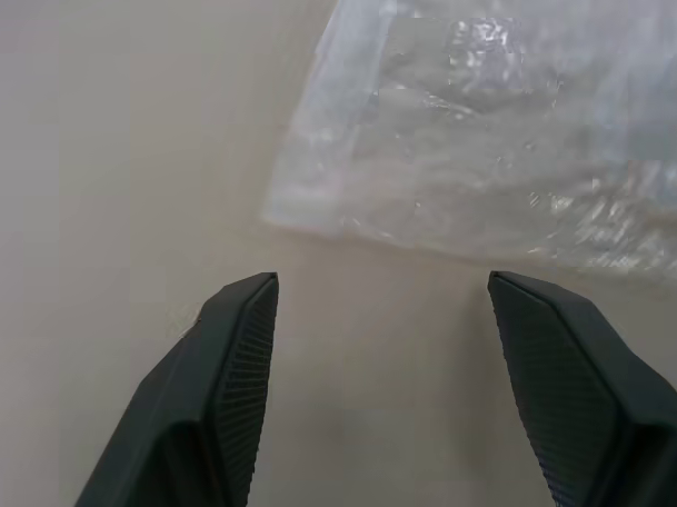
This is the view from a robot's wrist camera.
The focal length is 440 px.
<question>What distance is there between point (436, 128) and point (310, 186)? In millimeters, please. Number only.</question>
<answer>42</answer>
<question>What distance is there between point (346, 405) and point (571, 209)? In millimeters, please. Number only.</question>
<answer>74</answer>
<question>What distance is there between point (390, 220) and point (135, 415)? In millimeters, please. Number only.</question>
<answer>84</answer>
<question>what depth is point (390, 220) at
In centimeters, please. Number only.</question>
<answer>13</answer>
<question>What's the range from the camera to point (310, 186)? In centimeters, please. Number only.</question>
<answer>14</answer>
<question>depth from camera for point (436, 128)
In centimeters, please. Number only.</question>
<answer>13</answer>
